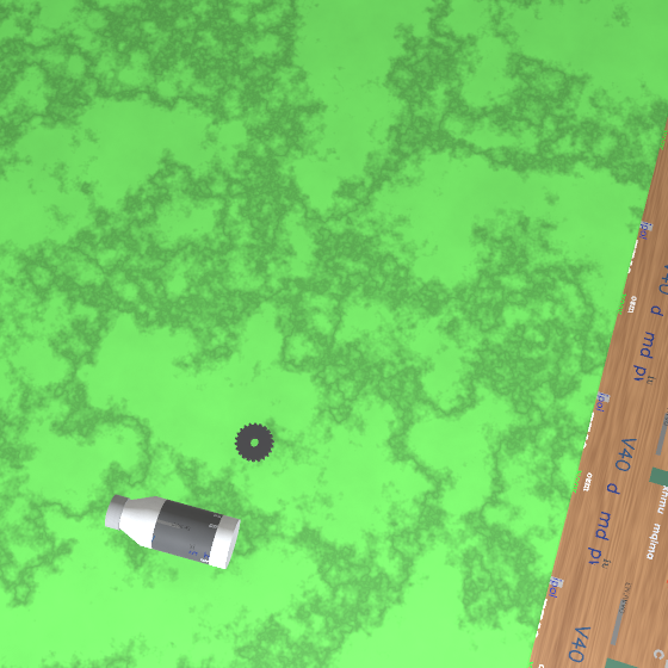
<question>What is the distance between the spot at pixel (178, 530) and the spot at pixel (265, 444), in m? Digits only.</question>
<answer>0.11</answer>
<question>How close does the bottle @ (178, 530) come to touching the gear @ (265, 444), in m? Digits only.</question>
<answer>0.05</answer>
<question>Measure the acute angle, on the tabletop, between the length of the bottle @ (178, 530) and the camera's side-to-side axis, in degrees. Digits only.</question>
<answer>15</answer>
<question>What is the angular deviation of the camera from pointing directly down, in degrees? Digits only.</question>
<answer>11</answer>
